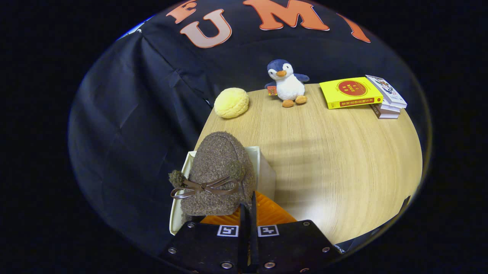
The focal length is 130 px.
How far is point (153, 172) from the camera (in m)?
0.608
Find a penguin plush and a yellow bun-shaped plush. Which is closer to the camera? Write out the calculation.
Penguin plush: pixel (290, 88), depth ≈ 42.5 cm
Yellow bun-shaped plush: pixel (231, 104), depth ≈ 48.5 cm
Depths: 42.5 < 48.5
Answer: penguin plush
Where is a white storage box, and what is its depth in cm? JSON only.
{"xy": [265, 183], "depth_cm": 22.2}
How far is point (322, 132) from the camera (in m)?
0.367
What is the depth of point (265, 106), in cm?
53.5
